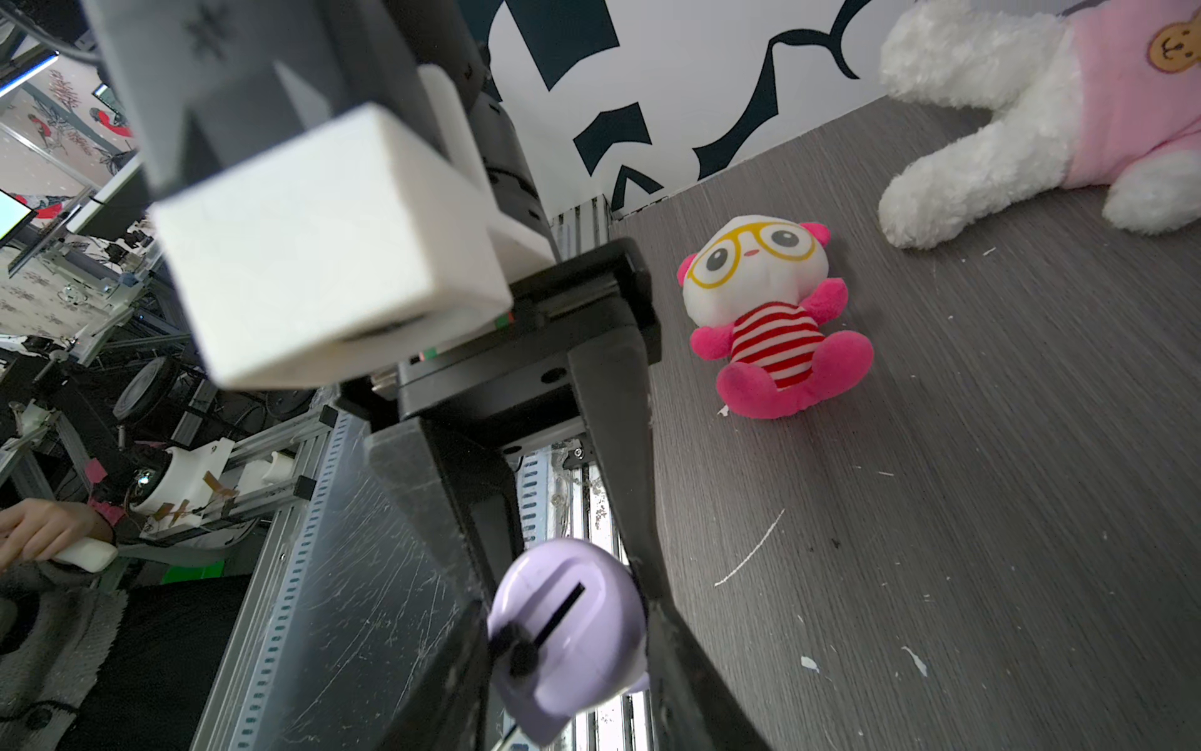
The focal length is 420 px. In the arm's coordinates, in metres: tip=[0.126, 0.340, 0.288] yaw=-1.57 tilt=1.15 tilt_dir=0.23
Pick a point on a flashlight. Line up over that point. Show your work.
Flashlight: at (571, 618)
Spot straight below the gripper: (584, 619)
Error right in the image ≈ -0.004 m
Error up in the image ≈ 0.000 m
Image right, in the arm's axes = (cos(yaw), sin(yaw)) = (cos(-1.57), sin(-1.57)) = (0.001, -1.000)
Image up, in the arm's axes = (-sin(yaw), cos(yaw)) = (1.000, 0.001)
Move = error right × image right + error up × image up = -0.004 × (0.001, -1.000) + 0.000 × (1.000, 0.001) = (0.000, 0.004) m
Target = tip + move = (0.126, 0.340) + (0.000, 0.004) = (0.126, 0.344) m
Length of the move = √(0.000² + 0.004²) = 0.004 m
Lined up before the move (within 0.02 m)? 0.004 < 0.02, so yes
